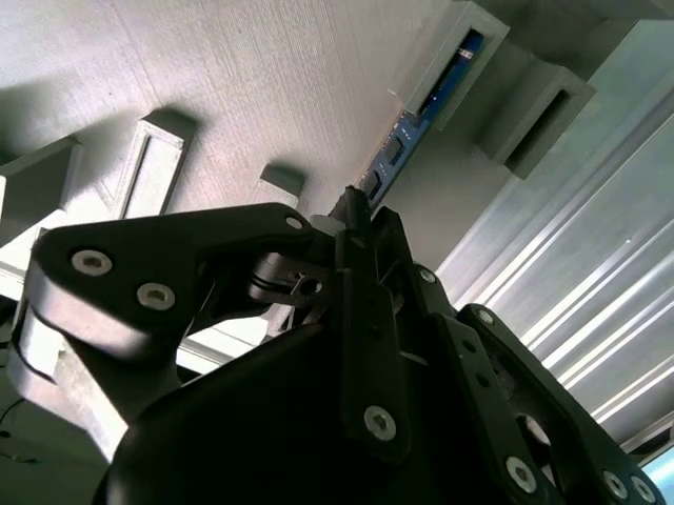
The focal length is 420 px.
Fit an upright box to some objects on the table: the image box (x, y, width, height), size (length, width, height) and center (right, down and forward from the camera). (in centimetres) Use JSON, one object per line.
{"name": "gray slotted block", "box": [477, 60, 118, 119], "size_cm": [3.4, 1.6, 2.8], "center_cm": [6.6, -4.9, 14.7]}

